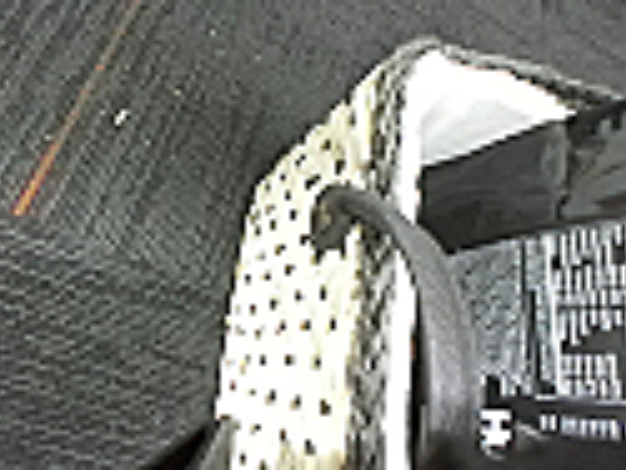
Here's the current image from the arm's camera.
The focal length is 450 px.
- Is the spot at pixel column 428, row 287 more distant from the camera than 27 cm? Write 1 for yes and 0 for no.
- 0
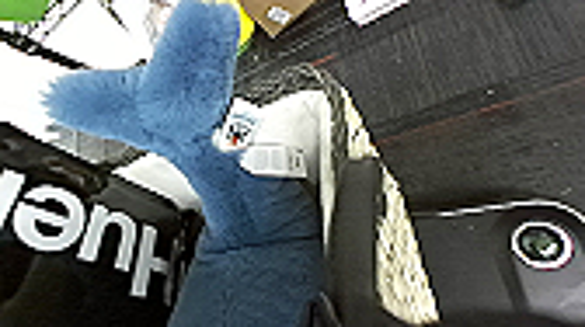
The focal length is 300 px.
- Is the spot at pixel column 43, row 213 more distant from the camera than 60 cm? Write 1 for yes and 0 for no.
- 0
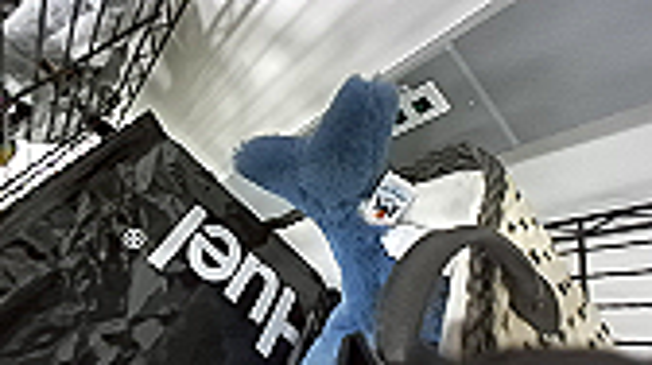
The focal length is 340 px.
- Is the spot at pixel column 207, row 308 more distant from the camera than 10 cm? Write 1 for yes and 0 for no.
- 1
